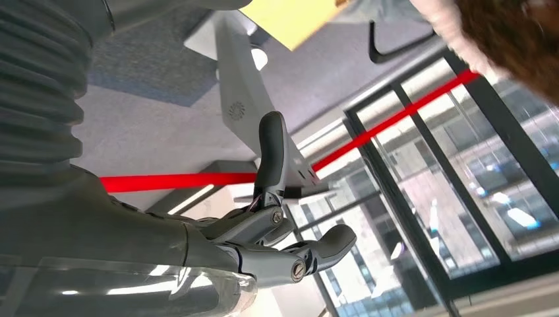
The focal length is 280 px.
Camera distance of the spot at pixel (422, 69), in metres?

3.46m.

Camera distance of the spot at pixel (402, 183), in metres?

3.48m.

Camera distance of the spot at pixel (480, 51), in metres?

0.77m.

